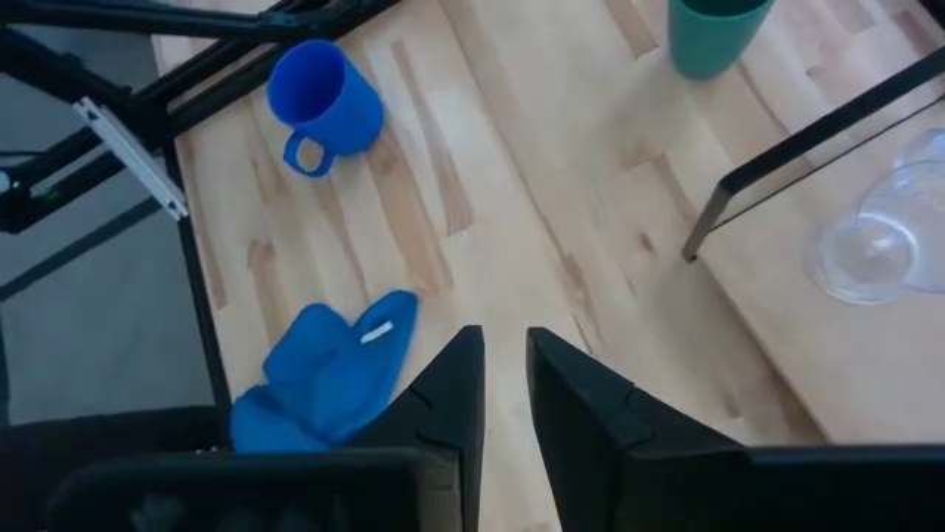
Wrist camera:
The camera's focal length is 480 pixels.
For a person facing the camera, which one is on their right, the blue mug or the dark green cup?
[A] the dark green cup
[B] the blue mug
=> [B]
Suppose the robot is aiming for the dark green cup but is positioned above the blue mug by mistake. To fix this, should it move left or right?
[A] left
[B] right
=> [B]
